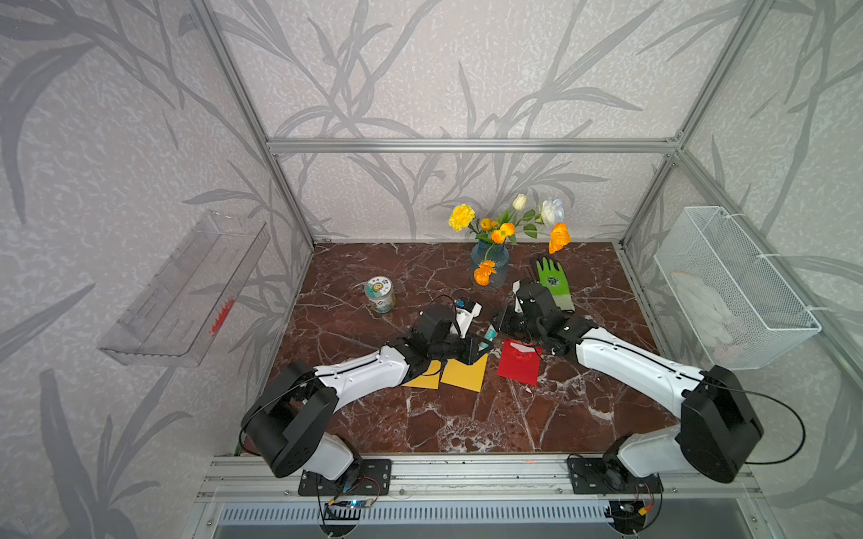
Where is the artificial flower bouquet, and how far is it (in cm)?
(550, 220), 83.2 cm
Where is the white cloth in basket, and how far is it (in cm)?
(704, 307), 78.3 cm
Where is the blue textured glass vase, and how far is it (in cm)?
(498, 253), 101.4 cm
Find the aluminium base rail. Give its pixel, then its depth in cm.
(219, 477), 76.2 cm
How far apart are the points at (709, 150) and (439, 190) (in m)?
0.77
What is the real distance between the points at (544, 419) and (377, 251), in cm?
77.2
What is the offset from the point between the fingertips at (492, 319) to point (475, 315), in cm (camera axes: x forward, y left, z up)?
-7.6, 4.8, 2.1
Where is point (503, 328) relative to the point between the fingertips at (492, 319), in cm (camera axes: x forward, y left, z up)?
-10.8, -1.2, -0.4
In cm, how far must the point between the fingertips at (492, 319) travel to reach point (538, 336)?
19.2
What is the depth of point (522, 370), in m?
0.92
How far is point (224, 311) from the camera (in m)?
0.66
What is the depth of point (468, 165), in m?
1.04
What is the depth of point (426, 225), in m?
1.22
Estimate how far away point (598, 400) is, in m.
0.87
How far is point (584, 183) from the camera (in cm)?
109.2
